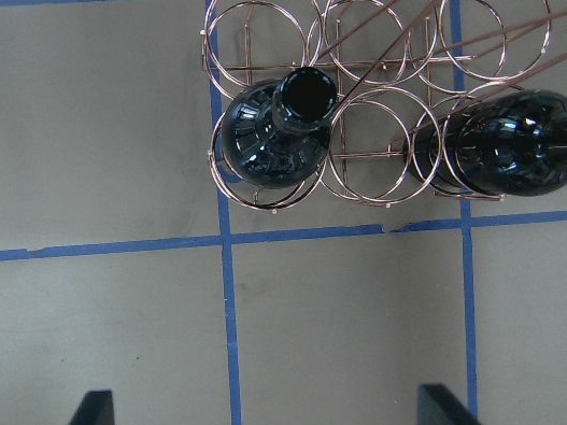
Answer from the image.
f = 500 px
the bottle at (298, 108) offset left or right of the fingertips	Right: 2.1 centimetres
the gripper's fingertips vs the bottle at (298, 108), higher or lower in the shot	Lower
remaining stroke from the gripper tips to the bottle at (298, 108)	7.4 centimetres
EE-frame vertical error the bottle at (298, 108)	Up: 10.1 centimetres
